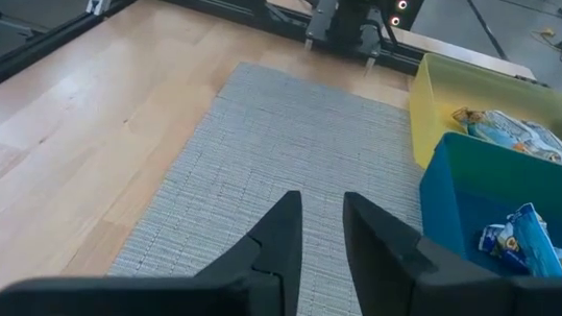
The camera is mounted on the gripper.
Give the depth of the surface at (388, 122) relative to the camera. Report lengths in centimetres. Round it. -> 45 centimetres
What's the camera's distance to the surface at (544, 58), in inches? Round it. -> 121 inches
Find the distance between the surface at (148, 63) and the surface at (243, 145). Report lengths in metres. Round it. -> 0.19 metres
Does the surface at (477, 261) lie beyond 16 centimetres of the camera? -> yes
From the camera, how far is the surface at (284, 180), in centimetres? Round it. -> 35 centimetres
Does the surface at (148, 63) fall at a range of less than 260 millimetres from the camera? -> no
